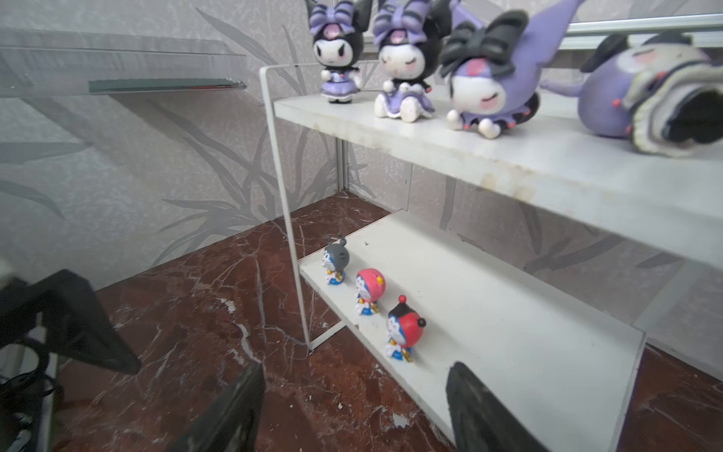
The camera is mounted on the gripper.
Q1. Figure out whether the grey-headed toy near (335, 261) lies left or right of the hand.
A1. left

Q2. How much farther forward along the gripper's pointing direction is the grey-headed toy near (335, 261) than the fingertips? In mm, please. Just the number.
A2. 159

